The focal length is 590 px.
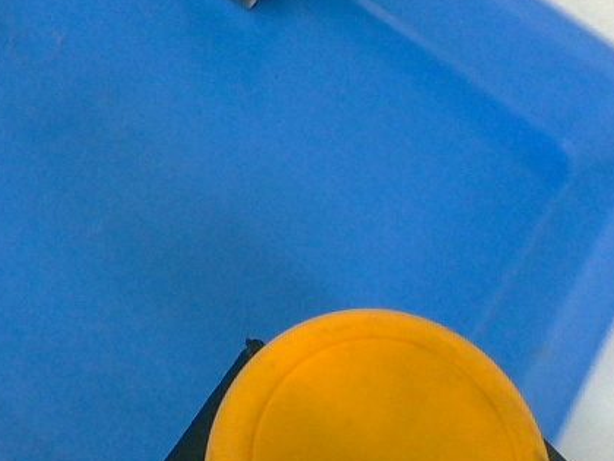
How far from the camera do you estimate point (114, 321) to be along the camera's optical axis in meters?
0.16

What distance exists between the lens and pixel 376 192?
0.644 feet

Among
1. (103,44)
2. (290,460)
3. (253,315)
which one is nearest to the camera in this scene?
(290,460)

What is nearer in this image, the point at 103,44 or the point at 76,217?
the point at 76,217

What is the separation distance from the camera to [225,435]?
6.7cm

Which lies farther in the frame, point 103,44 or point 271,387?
point 103,44

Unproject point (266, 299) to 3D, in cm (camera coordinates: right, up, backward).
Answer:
(-1.2, -2.0, -17.0)

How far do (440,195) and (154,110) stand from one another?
3.96 inches

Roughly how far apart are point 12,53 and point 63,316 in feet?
0.31

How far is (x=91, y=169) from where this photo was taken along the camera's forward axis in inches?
7.02

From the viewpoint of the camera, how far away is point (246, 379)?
0.07 metres

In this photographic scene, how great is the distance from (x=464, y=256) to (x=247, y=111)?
0.09 metres

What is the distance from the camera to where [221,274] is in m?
0.17

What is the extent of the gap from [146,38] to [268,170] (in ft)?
0.22

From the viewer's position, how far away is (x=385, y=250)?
186 mm

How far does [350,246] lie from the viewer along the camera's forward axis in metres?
0.18

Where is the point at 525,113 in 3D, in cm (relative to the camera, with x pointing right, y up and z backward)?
(8.4, 4.5, -22.6)

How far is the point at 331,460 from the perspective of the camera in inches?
2.58

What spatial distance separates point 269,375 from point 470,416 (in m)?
0.02

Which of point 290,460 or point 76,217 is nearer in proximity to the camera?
point 290,460

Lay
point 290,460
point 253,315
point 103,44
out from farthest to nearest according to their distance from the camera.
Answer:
point 103,44 > point 253,315 > point 290,460

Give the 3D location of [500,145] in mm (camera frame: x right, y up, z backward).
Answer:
(71, 31, -217)

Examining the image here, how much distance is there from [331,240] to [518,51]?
4.17 inches
